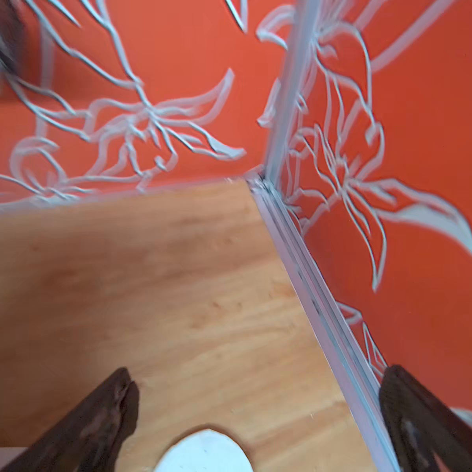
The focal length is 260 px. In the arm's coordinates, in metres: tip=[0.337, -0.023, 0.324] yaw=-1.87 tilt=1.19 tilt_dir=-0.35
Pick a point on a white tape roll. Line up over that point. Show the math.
White tape roll: pixel (205, 451)
Spot straight below the gripper: (226, 450)
Gap right in the image ≈ -0.024 m
Gap up in the image ≈ -0.002 m
Image right, in the arm's axes = (cos(yaw), sin(yaw)) = (cos(-1.87), sin(-1.87)) = (-0.295, -0.956)
Image up, in the arm's axes = (-sin(yaw), cos(yaw)) = (0.956, -0.295)
Move = gap right × image right + gap up × image up = -0.024 × (-0.295, -0.956) + (-0.002) × (0.956, -0.295) = (0.005, 0.024) m
Target = tip + move = (0.337, -0.023) + (0.005, 0.024) = (0.342, 0.001) m
Distance to move = √(0.005² + 0.024²) = 0.025 m
Already lined up (within 0.02 m)? 0.025 ≥ 0.02, so no
